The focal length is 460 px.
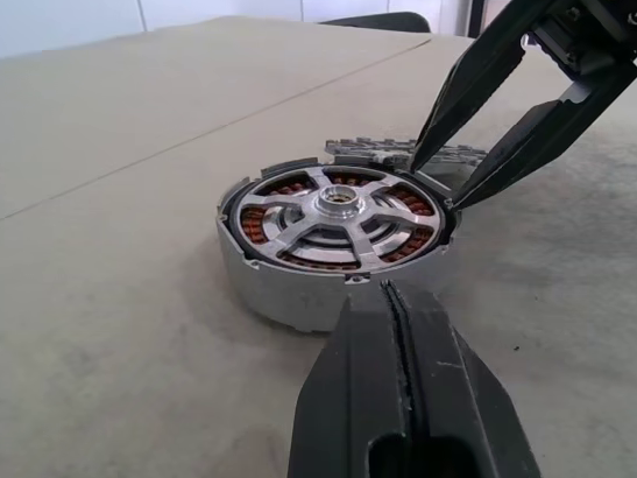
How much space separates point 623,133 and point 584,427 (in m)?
0.251

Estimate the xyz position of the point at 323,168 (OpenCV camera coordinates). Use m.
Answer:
(0.002, -0.031, 0.206)

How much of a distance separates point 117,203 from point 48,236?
3.6 cm

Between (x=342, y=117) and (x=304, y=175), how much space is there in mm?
153

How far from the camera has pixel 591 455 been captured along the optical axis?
0.366 feet

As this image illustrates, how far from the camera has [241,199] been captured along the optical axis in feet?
0.575

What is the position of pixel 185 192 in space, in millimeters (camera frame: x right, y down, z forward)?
(-70, -24, 245)

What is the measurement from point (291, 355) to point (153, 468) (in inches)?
2.02

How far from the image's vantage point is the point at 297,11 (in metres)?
0.888

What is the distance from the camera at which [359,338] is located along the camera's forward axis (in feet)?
0.233

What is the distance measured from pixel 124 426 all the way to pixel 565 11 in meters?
0.196

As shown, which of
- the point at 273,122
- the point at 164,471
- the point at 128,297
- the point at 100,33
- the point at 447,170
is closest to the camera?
the point at 164,471

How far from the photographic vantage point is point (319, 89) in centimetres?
40.2

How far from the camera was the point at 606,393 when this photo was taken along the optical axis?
0.416 feet

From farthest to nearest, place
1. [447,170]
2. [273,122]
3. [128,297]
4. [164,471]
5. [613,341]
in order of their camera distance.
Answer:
1. [273,122]
2. [447,170]
3. [128,297]
4. [613,341]
5. [164,471]

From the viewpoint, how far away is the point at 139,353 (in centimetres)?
15.1

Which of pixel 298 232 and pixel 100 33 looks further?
pixel 100 33

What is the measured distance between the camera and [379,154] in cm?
21.4

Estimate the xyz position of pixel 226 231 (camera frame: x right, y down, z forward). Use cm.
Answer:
(-3.1, -0.2, 15.8)

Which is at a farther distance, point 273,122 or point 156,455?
point 273,122

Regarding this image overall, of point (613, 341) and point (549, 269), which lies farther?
point (549, 269)

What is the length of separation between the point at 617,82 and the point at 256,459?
0.170 meters

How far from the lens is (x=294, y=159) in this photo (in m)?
0.278
